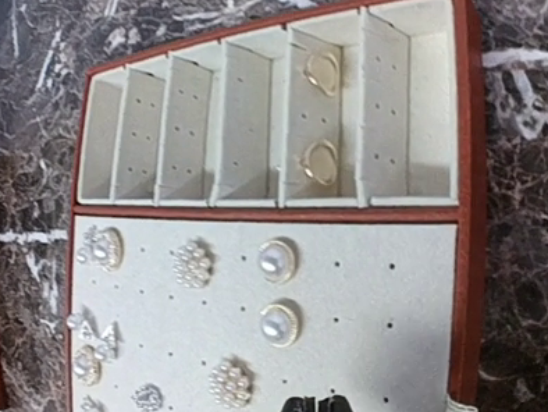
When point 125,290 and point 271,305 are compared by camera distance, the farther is point 125,290.
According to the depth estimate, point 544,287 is 109mm from the camera.
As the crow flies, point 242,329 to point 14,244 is 194mm.
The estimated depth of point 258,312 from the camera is 129mm.
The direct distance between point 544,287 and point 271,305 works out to 72mm.
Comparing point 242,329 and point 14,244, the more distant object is point 14,244.
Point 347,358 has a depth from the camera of 113mm.
